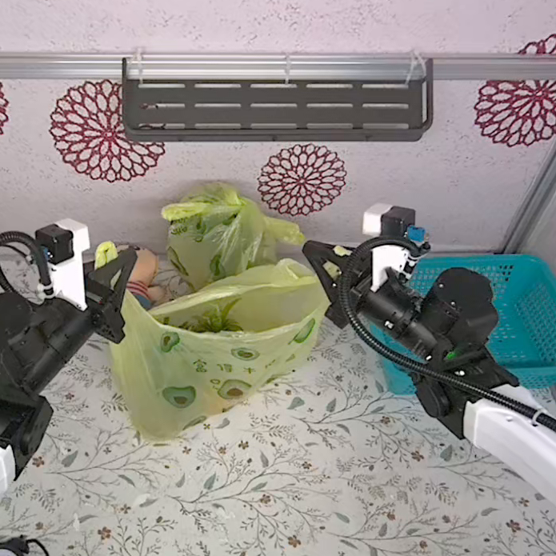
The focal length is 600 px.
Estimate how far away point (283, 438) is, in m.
0.980
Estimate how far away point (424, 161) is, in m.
1.115
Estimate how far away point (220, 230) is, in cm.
96.6
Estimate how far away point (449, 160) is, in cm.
111.8
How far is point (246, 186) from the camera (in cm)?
115.9
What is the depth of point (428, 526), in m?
0.887
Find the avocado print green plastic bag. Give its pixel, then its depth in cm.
(217, 233), 96.8 cm
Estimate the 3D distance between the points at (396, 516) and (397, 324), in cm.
38.1
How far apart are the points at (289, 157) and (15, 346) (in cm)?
72.5
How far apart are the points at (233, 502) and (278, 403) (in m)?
0.194
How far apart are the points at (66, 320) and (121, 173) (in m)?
0.558
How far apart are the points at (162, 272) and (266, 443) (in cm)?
42.6
